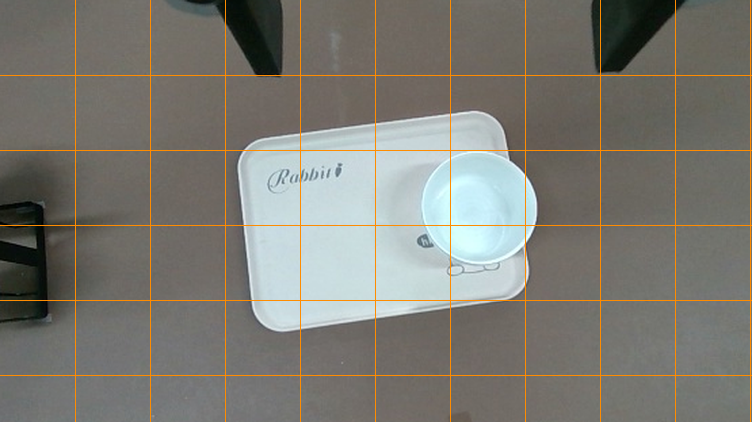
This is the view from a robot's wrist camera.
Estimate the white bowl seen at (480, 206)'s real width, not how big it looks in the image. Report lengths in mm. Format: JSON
{"answer_mm": 120}
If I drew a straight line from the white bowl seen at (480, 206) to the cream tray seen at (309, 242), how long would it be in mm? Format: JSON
{"answer_mm": 193}
